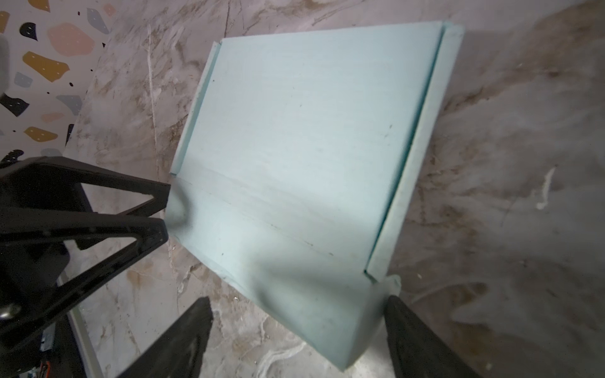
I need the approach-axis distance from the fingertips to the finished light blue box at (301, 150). 0.042m.
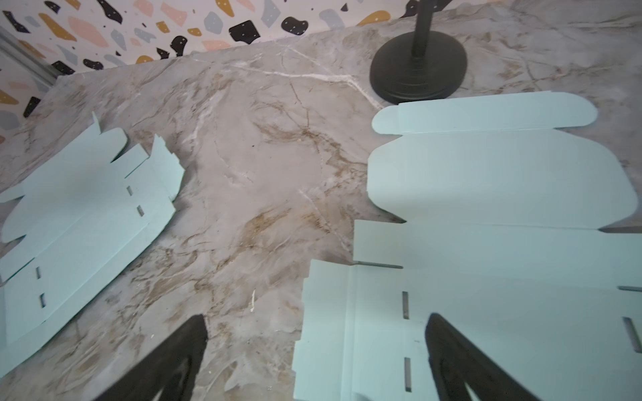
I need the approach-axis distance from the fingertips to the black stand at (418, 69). 0.244m.
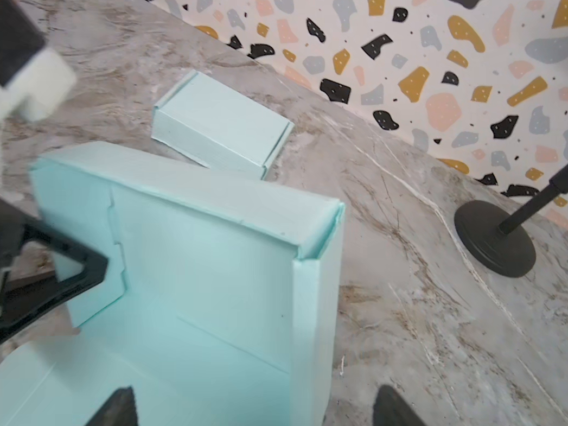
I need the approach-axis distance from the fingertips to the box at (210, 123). 0.378m.
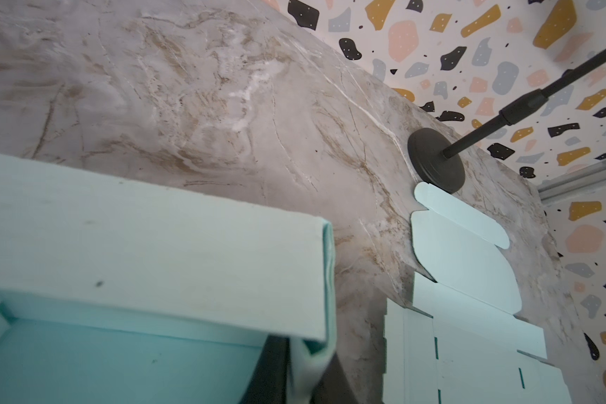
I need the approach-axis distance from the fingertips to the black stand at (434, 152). 0.303m.
